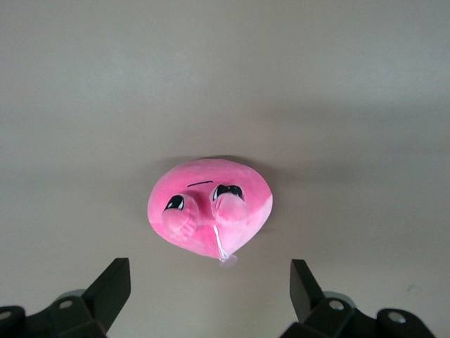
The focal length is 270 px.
Gripper-frame vertical error to the toy located at (216, 204)?
0.5 in up.
What forward distance along the tool axis separates the fingertips from the toy located at (216, 204)?
A: 6.0 in
B: 8.4 in
A
